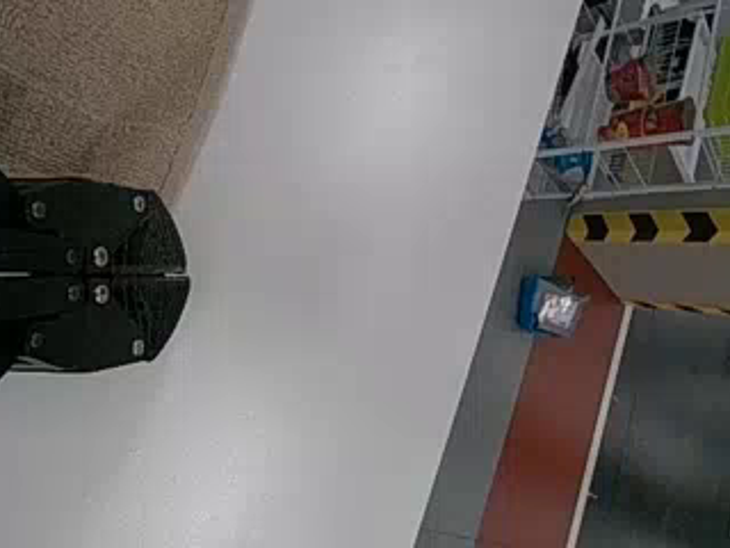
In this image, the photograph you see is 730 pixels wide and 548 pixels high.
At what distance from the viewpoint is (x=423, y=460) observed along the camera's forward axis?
0.351m

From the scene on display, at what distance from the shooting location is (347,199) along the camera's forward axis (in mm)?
299

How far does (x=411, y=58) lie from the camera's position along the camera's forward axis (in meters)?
0.330

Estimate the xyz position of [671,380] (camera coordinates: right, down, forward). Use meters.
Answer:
(2.110, 0.731, 3.433)

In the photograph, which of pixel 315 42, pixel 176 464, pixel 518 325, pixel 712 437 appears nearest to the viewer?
pixel 176 464

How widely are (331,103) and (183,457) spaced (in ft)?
0.679

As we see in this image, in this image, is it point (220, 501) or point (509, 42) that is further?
point (509, 42)

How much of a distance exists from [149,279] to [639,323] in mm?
3284

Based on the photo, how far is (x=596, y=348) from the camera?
257.0 centimetres

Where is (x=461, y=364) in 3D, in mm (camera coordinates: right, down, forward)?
(73, 68, 377)

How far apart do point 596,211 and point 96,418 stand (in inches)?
86.44

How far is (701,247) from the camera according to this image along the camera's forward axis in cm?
196.0

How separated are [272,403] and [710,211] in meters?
2.041

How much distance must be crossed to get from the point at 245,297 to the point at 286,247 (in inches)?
1.42

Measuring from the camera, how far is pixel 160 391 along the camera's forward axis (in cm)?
22.9

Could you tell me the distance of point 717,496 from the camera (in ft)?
14.800

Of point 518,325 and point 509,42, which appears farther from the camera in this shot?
point 518,325

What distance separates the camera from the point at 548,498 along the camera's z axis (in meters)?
2.305

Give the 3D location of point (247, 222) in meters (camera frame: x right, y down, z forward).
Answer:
(-0.061, -0.027, 0.255)

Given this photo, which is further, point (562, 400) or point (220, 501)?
point (562, 400)

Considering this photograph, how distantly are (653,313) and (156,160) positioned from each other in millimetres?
3489

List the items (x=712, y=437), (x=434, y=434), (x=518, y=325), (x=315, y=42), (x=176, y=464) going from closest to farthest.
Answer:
(x=176, y=464) → (x=315, y=42) → (x=434, y=434) → (x=518, y=325) → (x=712, y=437)

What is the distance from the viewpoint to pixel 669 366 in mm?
3394
